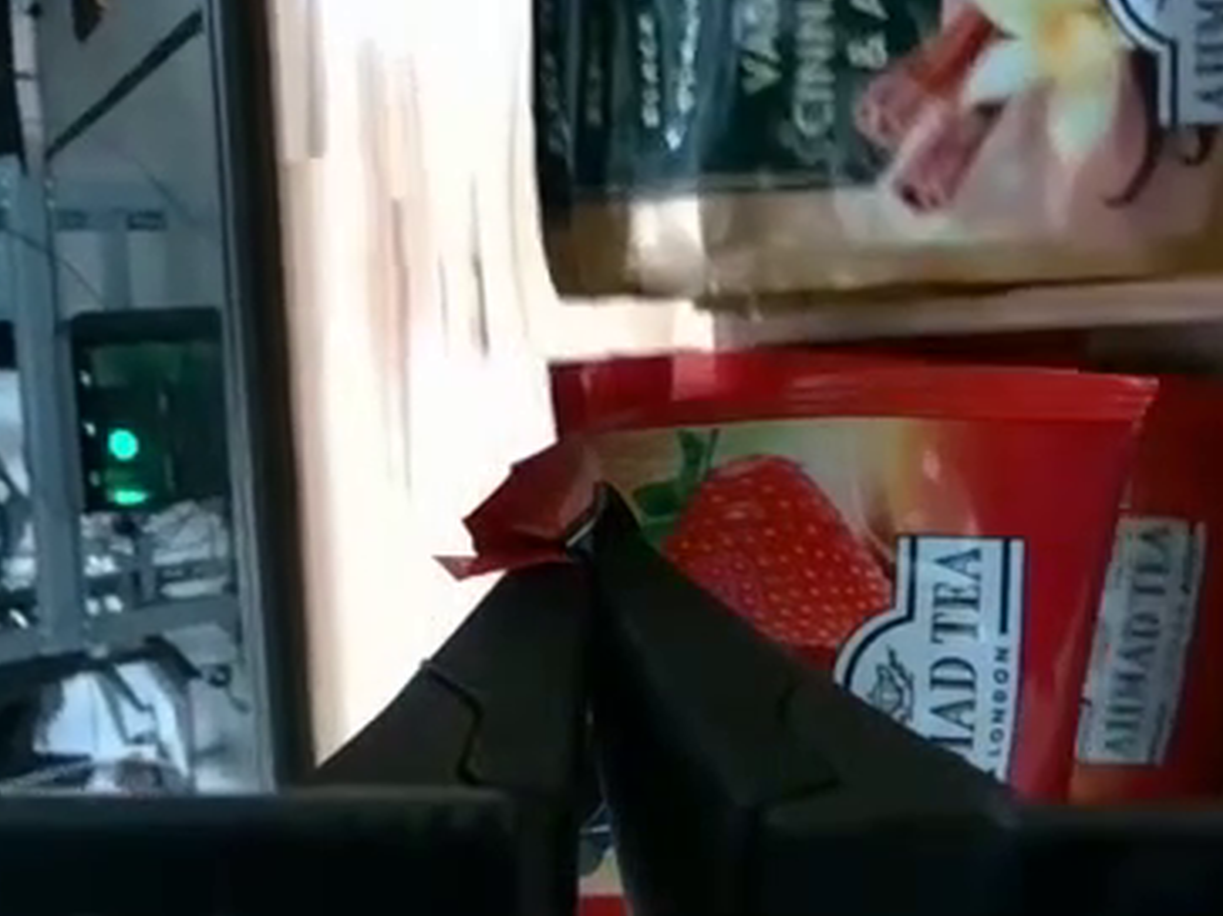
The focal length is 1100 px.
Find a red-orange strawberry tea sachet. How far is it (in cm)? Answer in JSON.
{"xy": [877, 493], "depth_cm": 11.0}
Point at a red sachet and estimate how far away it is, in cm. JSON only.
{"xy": [1177, 651], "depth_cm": 12.2}
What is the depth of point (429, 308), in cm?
32.9
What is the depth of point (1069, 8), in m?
0.110
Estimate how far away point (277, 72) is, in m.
0.417
